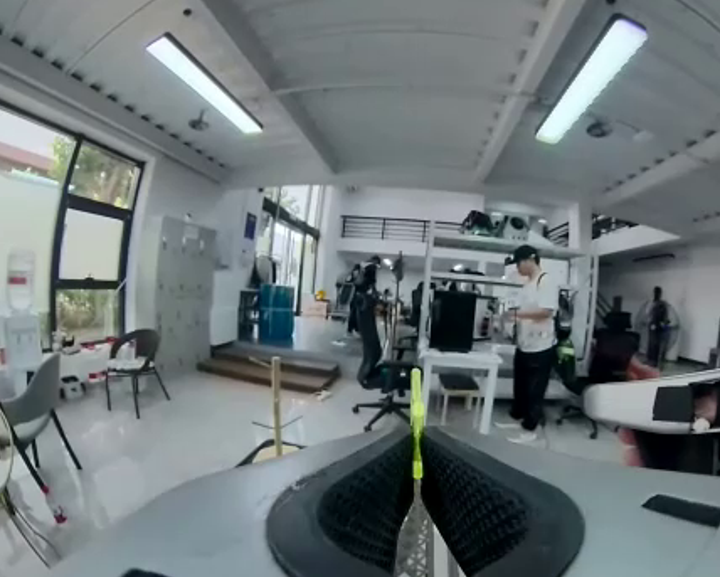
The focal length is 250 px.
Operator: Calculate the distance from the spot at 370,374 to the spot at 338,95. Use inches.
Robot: about 97.3 in
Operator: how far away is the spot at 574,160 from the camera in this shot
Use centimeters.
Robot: about 205.2 cm
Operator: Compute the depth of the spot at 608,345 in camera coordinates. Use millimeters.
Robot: about 1793 mm
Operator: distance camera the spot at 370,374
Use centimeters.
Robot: about 214.9 cm
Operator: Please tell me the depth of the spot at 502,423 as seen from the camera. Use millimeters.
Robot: about 1993 mm
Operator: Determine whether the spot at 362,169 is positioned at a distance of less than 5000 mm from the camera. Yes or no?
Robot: yes
